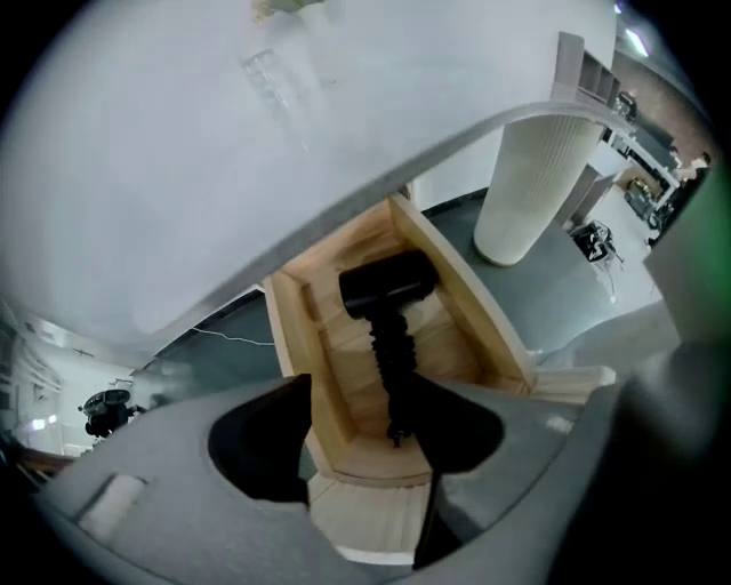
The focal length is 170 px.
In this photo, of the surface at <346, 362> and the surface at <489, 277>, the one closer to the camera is the surface at <346, 362>.
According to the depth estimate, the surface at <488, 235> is 67 centimetres from the camera.
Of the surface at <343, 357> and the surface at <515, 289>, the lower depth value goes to the surface at <343, 357>.
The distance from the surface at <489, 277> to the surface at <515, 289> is 15 centimetres.
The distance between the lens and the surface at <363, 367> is 23 centimetres.
